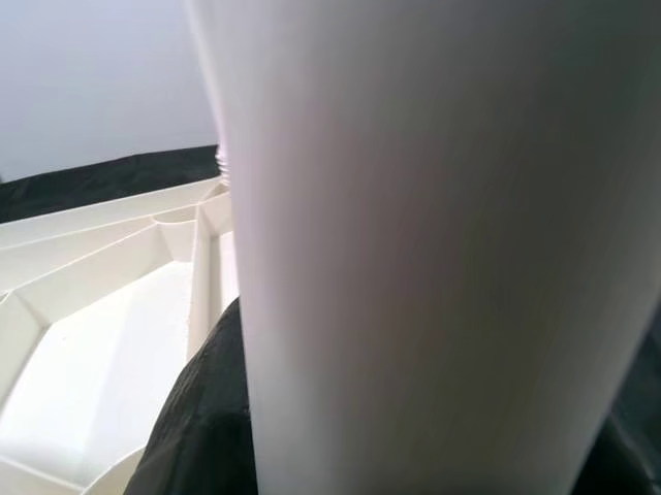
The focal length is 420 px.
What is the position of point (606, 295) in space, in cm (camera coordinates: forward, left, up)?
(5.6, -3.8, -0.7)

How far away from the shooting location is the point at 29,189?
445mm

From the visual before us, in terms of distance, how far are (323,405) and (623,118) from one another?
53 mm

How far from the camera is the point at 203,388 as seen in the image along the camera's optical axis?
65 mm

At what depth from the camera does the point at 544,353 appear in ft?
0.181

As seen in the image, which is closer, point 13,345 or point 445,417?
point 445,417

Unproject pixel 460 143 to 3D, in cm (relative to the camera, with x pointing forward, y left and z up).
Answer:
(4.6, -1.4, 1.1)

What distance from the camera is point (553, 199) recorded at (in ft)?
0.155

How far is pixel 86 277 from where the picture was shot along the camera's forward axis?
267mm

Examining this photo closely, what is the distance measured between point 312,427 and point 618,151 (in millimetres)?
55

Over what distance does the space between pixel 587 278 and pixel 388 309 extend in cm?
2.6

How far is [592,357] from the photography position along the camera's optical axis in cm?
5.8

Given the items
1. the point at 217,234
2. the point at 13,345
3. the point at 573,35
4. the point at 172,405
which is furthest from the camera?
the point at 217,234

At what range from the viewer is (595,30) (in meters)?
0.042

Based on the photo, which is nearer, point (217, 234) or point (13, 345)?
point (13, 345)

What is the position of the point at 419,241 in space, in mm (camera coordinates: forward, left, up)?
(50, -11, 0)

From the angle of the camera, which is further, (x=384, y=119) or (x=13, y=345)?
(x=13, y=345)

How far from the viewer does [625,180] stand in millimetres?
49

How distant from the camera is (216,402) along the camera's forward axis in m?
0.063

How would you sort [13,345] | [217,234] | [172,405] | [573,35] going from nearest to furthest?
[573,35]
[172,405]
[13,345]
[217,234]

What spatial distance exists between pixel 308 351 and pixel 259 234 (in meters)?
0.018

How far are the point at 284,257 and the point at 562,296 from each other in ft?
0.120
